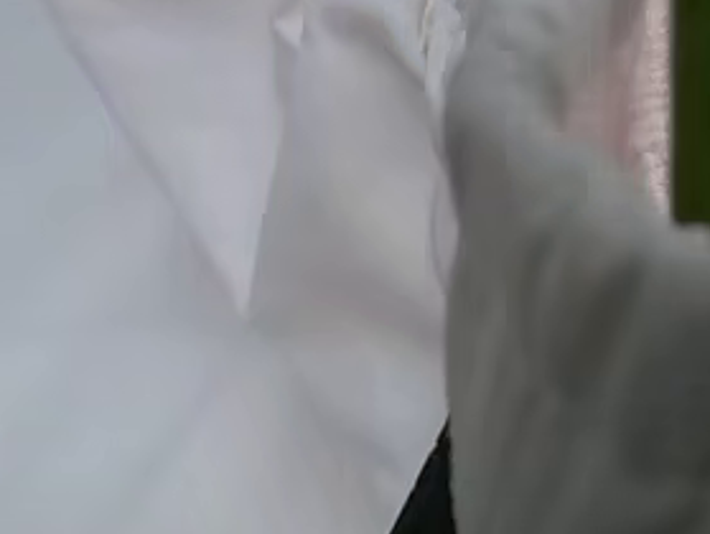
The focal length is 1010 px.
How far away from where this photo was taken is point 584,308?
8.4 cm

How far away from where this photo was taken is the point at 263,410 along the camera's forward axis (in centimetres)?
22.2

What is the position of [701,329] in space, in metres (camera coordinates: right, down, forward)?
(0.027, 0.005, 0.077)

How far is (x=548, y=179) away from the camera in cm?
9.3

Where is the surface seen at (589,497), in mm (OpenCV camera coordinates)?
(20, 19, 81)

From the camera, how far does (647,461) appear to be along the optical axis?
0.08 meters

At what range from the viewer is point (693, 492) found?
7.7 centimetres

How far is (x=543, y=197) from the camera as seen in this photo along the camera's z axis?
9.2 cm

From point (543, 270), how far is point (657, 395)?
1.7 centimetres

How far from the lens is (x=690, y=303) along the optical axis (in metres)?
0.08

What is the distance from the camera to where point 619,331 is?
0.08m

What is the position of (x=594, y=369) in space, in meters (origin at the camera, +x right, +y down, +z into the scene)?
(0.020, 0.009, 0.082)

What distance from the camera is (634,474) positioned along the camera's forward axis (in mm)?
79
